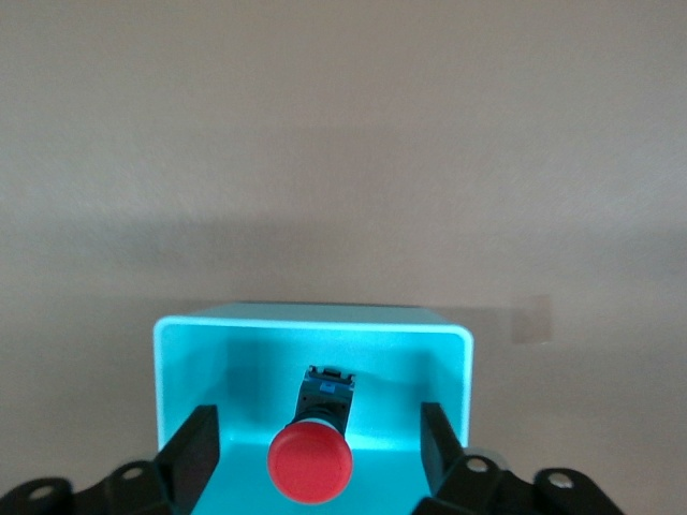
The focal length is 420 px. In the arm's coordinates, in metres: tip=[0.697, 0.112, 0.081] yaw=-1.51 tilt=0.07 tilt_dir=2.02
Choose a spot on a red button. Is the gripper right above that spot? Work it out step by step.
Red button: at (311, 459)
Going straight down, the gripper lands at: (341, 344)
Error right in the image ≈ -0.007 m
Error up in the image ≈ -0.029 m
Image right, in the arm's axes = (cos(yaw), sin(yaw)) = (cos(-1.51), sin(-1.51)) = (0.061, -0.998)
Image up, in the arm's axes = (-sin(yaw), cos(yaw)) = (0.998, 0.061)
Move = error right * image right + error up * image up = -0.007 * (0.061, -0.998) + (-0.029) * (0.998, 0.061) = (-0.029, 0.005) m
New position = tip + move = (0.697, 0.112) + (-0.029, 0.005) = (0.668, 0.117) m
Distance to move = sqrt((-0.029)^2 + 0.005^2) = 0.029 m
Lined up (within 0.02 m)? 0.029 >= 0.02, so no
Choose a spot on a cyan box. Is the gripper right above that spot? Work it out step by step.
Cyan box: at (311, 325)
Going straight down, the gripper lands at: (341, 344)
Error right in the image ≈ -0.008 m
Error up in the image ≈ 0.027 m
Image right, in the arm's axes = (cos(yaw), sin(yaw)) = (cos(-1.51), sin(-1.51)) = (0.061, -0.998)
Image up, in the arm's axes = (-sin(yaw), cos(yaw)) = (0.998, 0.061)
Move = error right * image right + error up * image up = -0.008 * (0.061, -0.998) + 0.027 * (0.998, 0.061) = (0.026, 0.010) m
New position = tip + move = (0.697, 0.112) + (0.026, 0.010) = (0.723, 0.122) m
Distance to move = sqrt(0.026^2 + 0.010^2) = 0.028 m
Lined up (within 0.02 m)? 0.028 >= 0.02, so no
